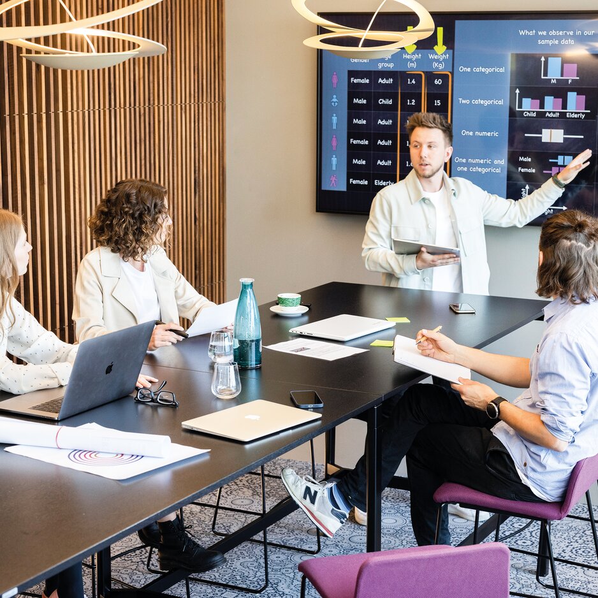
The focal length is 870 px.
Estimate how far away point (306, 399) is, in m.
2.617
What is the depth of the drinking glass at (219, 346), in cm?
288.1
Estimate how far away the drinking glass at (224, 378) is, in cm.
262.3
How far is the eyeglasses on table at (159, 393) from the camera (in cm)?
264.1
